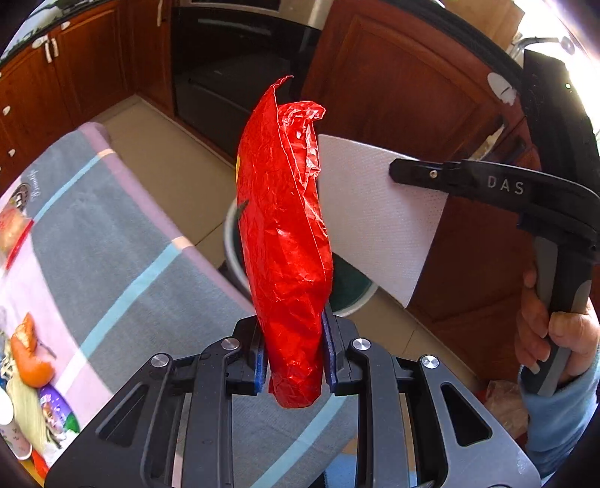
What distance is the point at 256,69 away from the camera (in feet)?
1.410

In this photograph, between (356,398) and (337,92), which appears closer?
(356,398)

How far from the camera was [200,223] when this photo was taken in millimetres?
751

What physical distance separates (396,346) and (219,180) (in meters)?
0.903

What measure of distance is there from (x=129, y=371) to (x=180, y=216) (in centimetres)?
68.0

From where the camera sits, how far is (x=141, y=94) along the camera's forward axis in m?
0.830

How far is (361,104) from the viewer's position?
1.192 ft

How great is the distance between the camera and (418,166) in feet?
0.450

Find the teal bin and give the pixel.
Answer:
(353, 296)

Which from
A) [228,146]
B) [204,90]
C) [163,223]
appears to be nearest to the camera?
[163,223]

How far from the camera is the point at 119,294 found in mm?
173

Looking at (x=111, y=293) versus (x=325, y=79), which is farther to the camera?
(x=325, y=79)

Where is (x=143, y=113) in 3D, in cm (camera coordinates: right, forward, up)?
(-82.3, 91.5, 71.9)

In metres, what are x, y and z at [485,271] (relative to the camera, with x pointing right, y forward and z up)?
(0.454, 0.401, -0.065)

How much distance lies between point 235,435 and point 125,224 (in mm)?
238

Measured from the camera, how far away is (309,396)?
0.288 feet

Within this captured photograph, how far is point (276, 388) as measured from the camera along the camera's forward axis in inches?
3.58

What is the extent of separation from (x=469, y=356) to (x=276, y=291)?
0.951 meters
